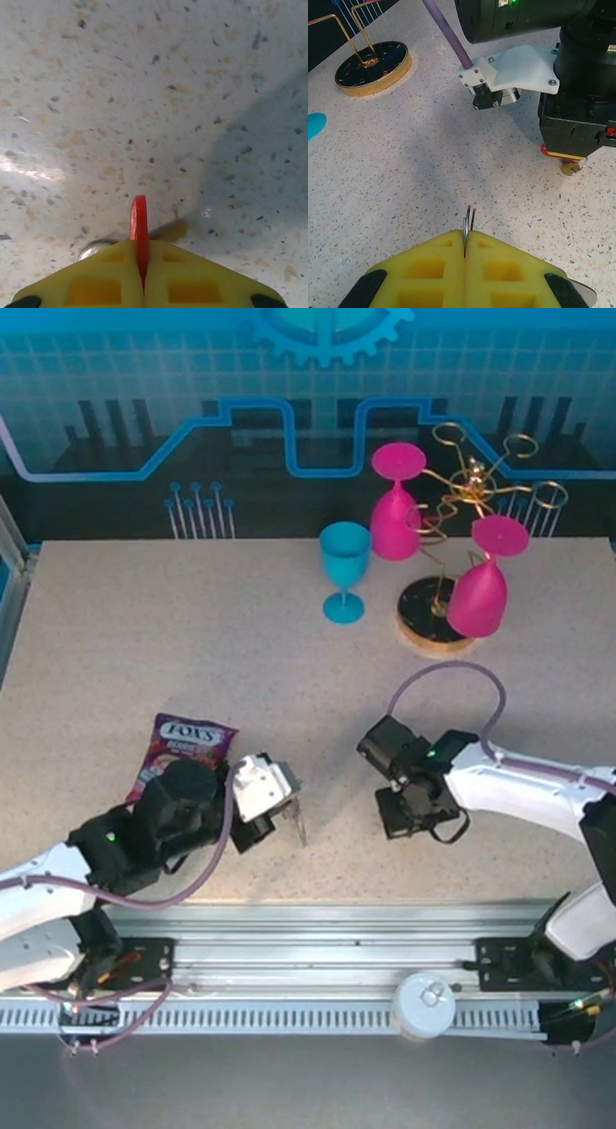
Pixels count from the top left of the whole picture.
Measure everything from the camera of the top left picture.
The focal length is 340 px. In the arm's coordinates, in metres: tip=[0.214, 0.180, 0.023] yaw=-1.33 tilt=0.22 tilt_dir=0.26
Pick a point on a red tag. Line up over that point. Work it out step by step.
Red tag: pixel (139, 225)
Where the gripper would land: (144, 232)
Gap right in the picture ≈ -0.002 m
Gap up in the picture ≈ 0.009 m
Picture right, in the arm's axes = (cos(yaw), sin(yaw)) = (cos(-1.33), sin(-1.33)) = (0.238, -0.971)
Picture up, in the arm's axes = (-sin(yaw), cos(yaw)) = (0.971, 0.238)
Move = gap right * picture right + gap up * picture up = -0.002 * (0.238, -0.971) + 0.009 * (0.971, 0.238) = (0.008, 0.004) m
Goal = tip + move = (0.214, 0.180) + (0.008, 0.004) = (0.222, 0.184) m
Length of the move = sqrt(0.008^2 + 0.004^2) = 0.009 m
Lined up already (within 0.02 m)? 0.009 < 0.02, so yes
